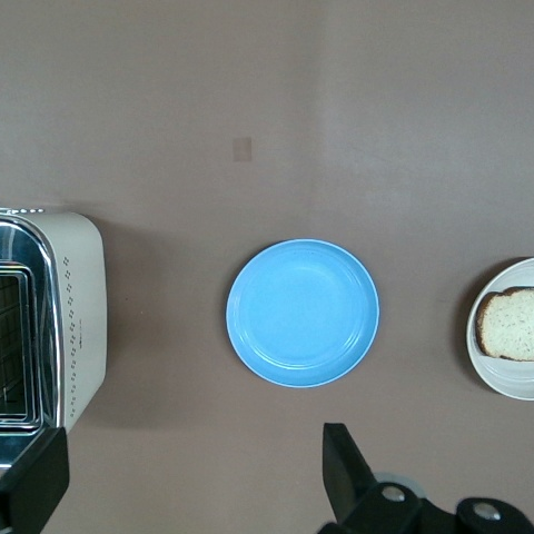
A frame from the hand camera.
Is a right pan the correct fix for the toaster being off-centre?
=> no
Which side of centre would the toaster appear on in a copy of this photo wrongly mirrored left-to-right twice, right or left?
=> left
